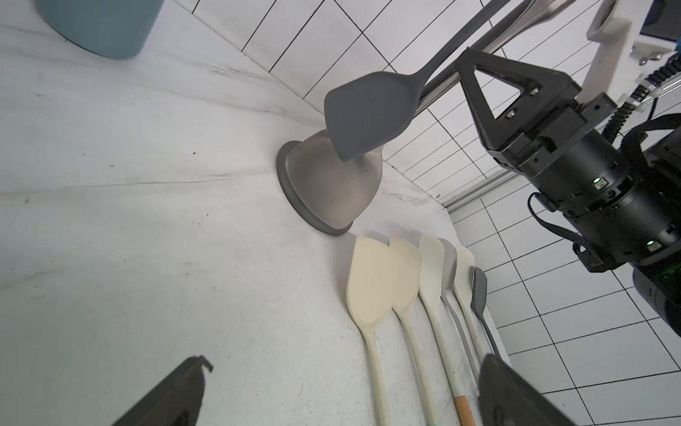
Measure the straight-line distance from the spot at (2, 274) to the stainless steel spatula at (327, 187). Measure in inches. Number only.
9.9
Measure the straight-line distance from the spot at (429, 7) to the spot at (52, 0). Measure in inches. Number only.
18.0
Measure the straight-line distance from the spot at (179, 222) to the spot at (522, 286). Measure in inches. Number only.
30.7
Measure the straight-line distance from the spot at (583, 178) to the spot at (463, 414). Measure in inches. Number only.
12.8
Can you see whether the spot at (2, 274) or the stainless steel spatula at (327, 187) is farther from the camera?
stainless steel spatula at (327, 187)
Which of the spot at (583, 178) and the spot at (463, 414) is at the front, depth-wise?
spot at (583, 178)
